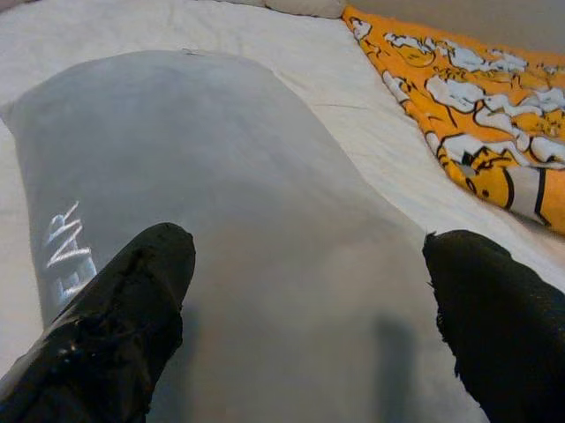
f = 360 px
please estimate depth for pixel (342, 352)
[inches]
5.1
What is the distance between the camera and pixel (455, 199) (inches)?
18.3
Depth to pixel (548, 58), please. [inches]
43.1
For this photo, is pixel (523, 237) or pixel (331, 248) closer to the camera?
pixel (331, 248)
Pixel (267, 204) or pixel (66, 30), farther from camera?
pixel (66, 30)
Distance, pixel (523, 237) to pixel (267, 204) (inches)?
15.7
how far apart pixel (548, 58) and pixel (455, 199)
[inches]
38.4
